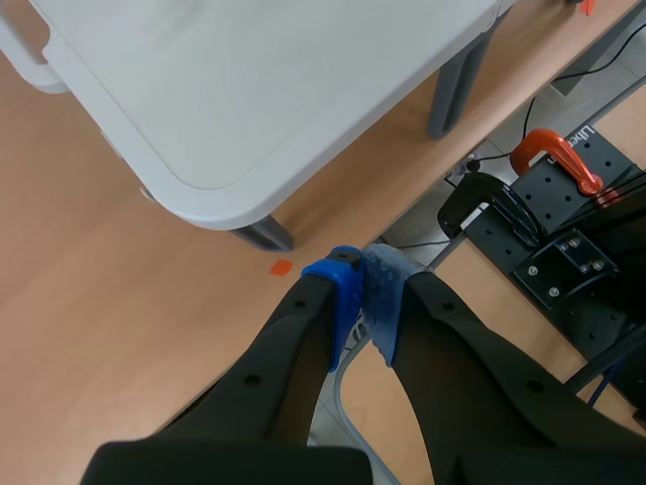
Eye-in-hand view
<question>How far away from the viewer does the surface at x=248, y=291 sit?
1. 135.4 cm
2. 81.6 cm
3. 49.2 cm</question>
<answer>3</answer>
<question>Quick one: depth of the surface at x=450, y=418?
1. 8.3 cm
2. 5.8 cm
3. 4.0 cm</question>
<answer>1</answer>
<question>How far off is the surface at x=524, y=433 from the surface at x=248, y=291?
1. 44.9 cm
2. 22.6 cm</question>
<answer>1</answer>
